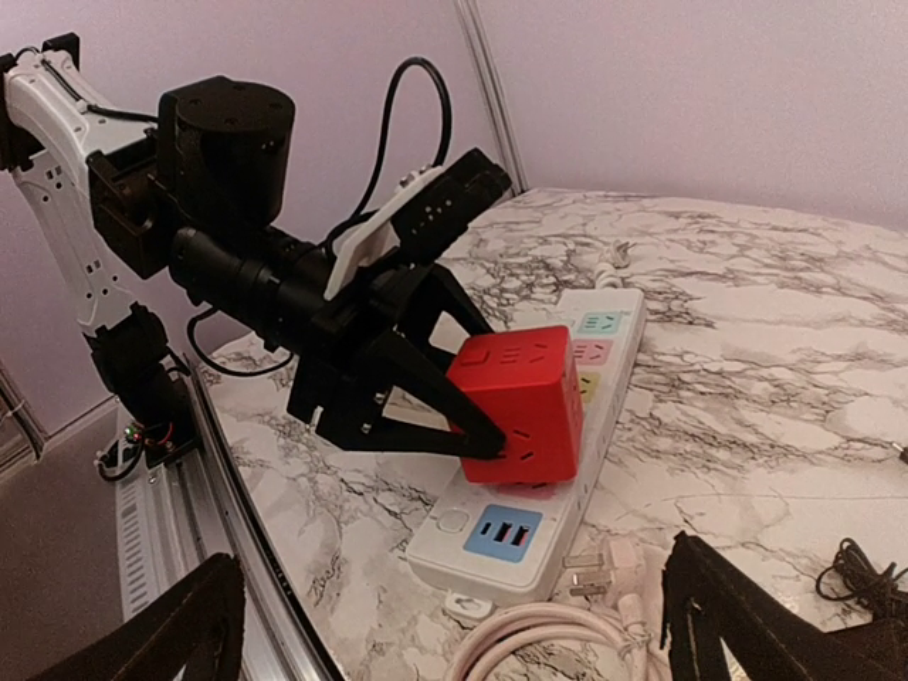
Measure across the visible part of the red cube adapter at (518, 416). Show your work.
True span ≈ 7.9 cm
Opposite edges: (506, 332), (529, 483)
Apparent span = √((529 - 506)² + (483 - 332)²) = 153 px
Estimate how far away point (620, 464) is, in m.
0.294
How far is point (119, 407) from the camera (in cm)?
61.3
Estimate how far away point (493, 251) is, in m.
0.693
